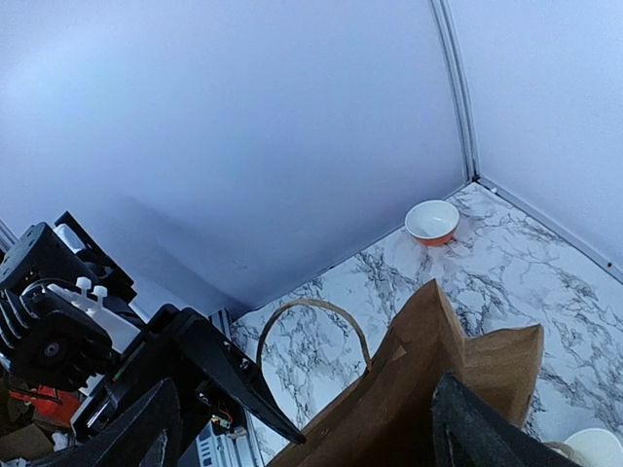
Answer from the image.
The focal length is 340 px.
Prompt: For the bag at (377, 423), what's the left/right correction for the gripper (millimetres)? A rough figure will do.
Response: 69 mm to the right to line up with the bag.

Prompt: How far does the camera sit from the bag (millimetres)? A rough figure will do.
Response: It's 277 mm away.

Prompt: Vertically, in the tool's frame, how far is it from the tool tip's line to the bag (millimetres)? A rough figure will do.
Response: I'd say 197 mm down.

